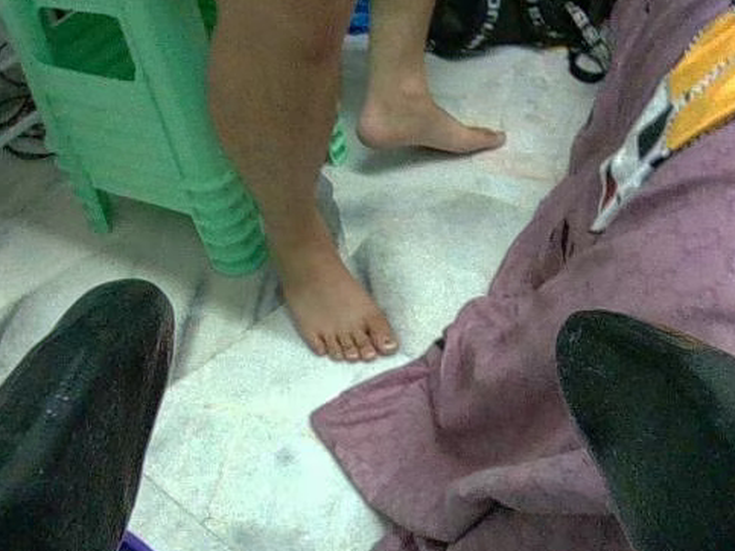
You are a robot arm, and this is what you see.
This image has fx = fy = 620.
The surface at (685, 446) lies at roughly 7.2 centimetres from the camera.
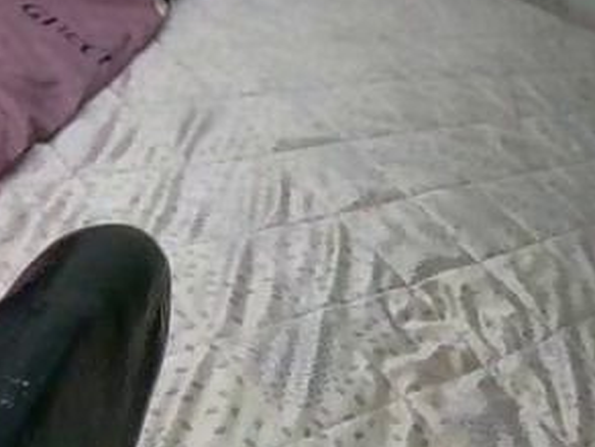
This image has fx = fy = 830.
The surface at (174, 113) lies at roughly 79.4 centimetres from the camera.
